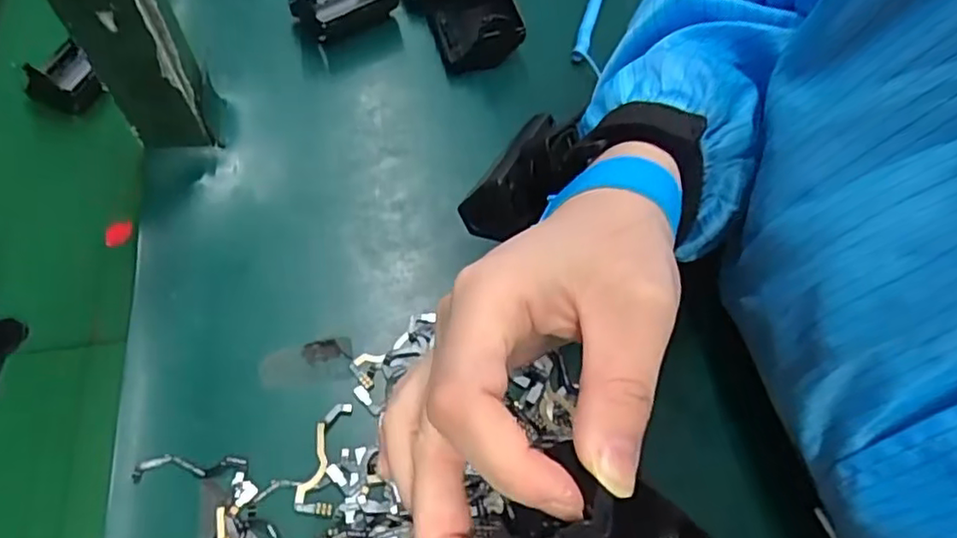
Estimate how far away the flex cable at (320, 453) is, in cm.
30.6
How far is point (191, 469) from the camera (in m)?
0.30
